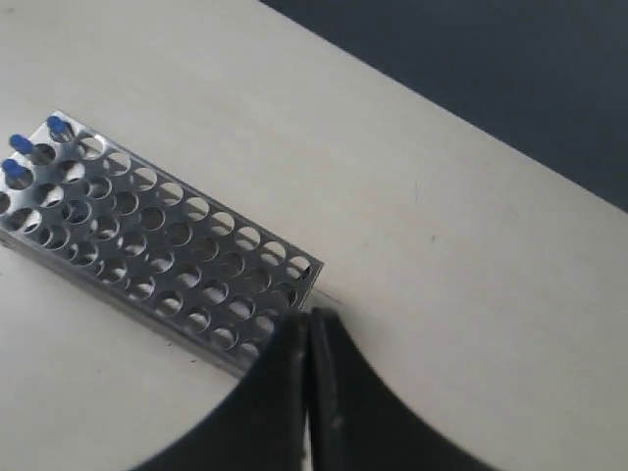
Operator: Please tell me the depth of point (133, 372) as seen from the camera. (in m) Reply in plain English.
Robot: Point (133, 372) appears at a camera distance of 0.438 m.
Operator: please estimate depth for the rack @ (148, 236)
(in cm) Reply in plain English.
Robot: The camera sees the rack @ (148, 236) at a depth of 40.3 cm.
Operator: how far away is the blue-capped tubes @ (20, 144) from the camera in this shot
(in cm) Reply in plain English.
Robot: Looking through the camera, the blue-capped tubes @ (20, 144) is about 37.0 cm away.
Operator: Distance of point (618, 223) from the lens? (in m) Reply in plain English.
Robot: The range from the camera to point (618, 223) is 0.640 m.
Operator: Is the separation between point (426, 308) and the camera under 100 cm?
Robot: yep
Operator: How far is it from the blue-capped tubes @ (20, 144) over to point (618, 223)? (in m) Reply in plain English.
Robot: distance from the blue-capped tubes @ (20, 144) to point (618, 223) is roughly 0.681 m
